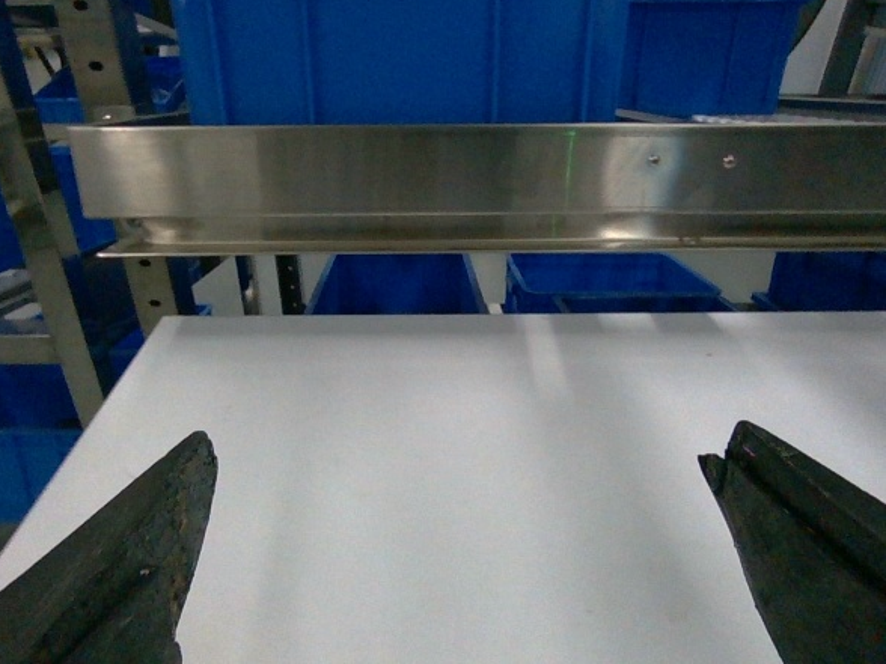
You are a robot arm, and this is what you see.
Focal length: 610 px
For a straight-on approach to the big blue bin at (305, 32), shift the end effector 0.086 m to the left and 0.025 m up.
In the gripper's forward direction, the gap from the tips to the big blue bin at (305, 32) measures 0.396 m.
